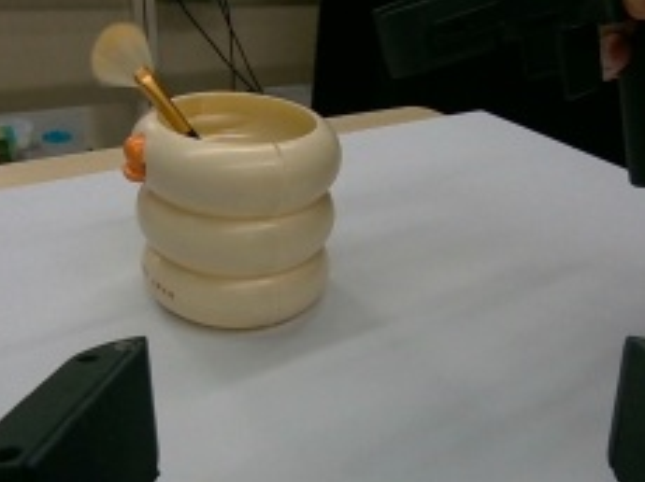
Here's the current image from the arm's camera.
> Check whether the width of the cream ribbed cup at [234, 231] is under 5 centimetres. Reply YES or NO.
NO
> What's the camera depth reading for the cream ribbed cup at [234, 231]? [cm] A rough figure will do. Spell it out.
twenty-eight centimetres
